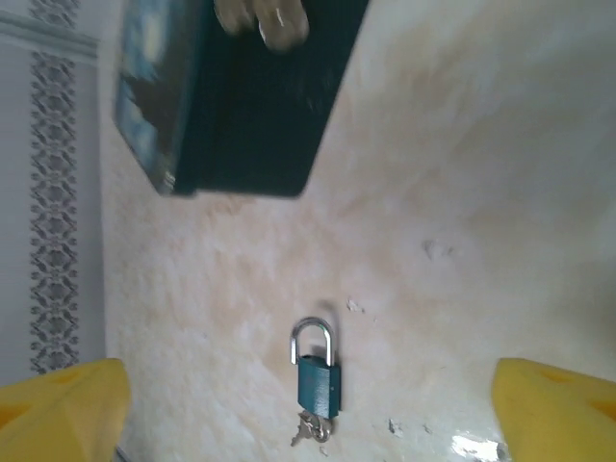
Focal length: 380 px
Which lies at the greater depth: the spot at (140, 192) or the spot at (359, 93)?
The spot at (140, 192)

From the camera's point of view, is the spot at (411, 73) or the spot at (294, 219) farther away?
The spot at (294, 219)

What is the Euclidean distance between the spot at (294, 219) and the spot at (119, 86)? Give it in millimetres. Roughly is fine.
About 141 millimeters

